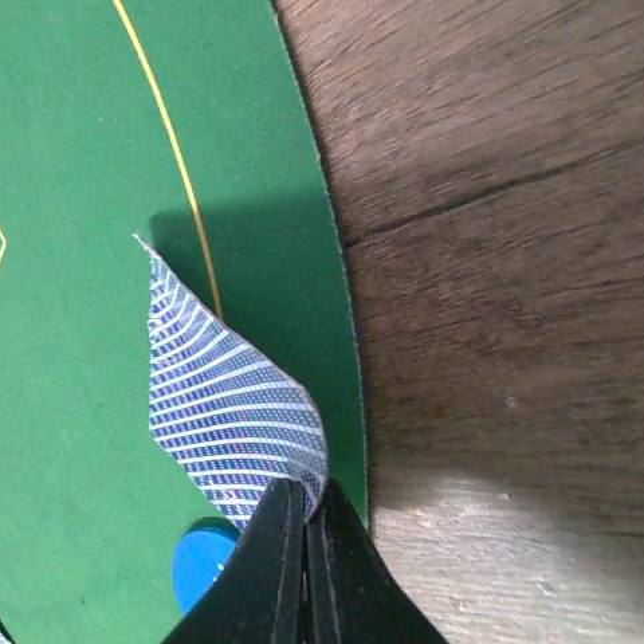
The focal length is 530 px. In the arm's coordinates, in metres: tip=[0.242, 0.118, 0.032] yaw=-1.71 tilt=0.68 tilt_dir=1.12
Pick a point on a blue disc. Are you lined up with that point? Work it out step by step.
Blue disc: at (201, 553)
Where the gripper would land if it went straight down: (358, 470)
Gap right in the image ≈ -0.046 m
Gap up in the image ≈ -0.039 m
Image right, in the arm's axes = (cos(yaw), sin(yaw)) = (cos(-1.71), sin(-1.71)) = (-0.139, -0.990)
Image up, in the arm's axes = (-sin(yaw), cos(yaw)) = (0.990, -0.139)
Move = gap right × image right + gap up × image up = -0.046 × (-0.139, -0.990) + (-0.039) × (0.990, -0.139) = (-0.032, 0.051) m
New position = tip + move = (0.242, 0.118) + (-0.032, 0.051) = (0.210, 0.169) m
Distance to move = √((-0.032)² + 0.051²) = 0.060 m
Lined up (within 0.02 m)? 0.060 ≥ 0.02, so no
